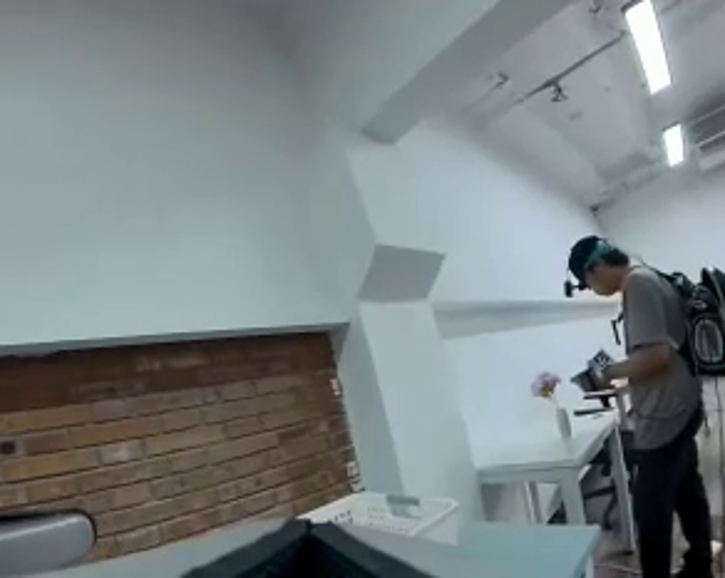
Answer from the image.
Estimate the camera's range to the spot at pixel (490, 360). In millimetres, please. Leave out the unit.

2213

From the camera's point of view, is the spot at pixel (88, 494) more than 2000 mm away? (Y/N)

N

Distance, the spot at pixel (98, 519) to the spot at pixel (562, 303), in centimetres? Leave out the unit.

341.4

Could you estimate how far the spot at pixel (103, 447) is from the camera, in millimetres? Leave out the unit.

762

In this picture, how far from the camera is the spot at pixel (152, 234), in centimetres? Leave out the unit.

94.9

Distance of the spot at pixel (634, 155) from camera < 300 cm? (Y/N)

N

